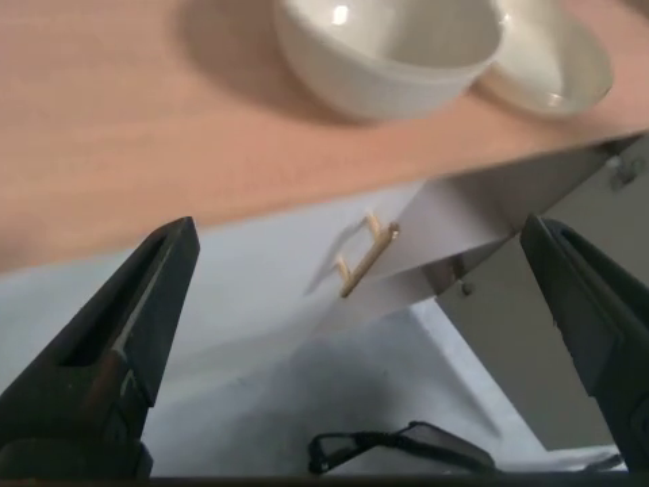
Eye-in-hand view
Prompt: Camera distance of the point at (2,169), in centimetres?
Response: Approximately 20.0 centimetres

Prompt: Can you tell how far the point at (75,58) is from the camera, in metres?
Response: Approximately 0.247 metres

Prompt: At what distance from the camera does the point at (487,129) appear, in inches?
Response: Approximately 12.6 inches

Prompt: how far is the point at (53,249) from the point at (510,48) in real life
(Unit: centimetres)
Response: Approximately 39.5 centimetres

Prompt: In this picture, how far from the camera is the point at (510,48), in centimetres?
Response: Approximately 39.4 centimetres

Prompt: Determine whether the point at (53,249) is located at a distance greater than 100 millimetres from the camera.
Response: Yes

